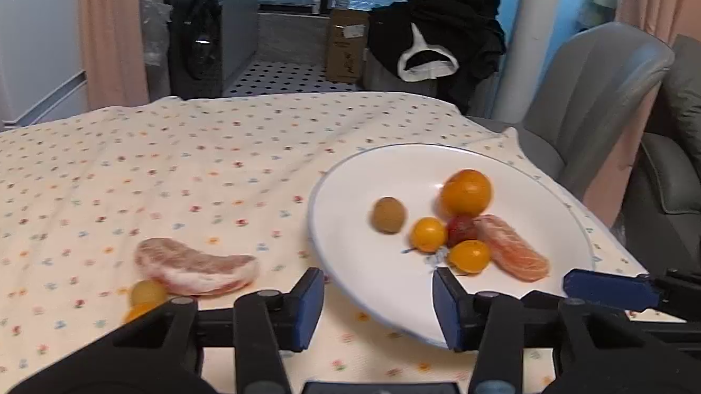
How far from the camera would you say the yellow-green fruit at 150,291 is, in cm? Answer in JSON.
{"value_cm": 20}

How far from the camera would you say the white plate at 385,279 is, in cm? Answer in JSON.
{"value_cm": 26}

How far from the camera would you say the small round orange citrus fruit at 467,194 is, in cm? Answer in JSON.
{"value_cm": 30}

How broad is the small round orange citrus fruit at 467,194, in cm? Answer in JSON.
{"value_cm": 4}

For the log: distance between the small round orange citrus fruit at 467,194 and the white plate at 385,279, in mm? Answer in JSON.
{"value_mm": 93}

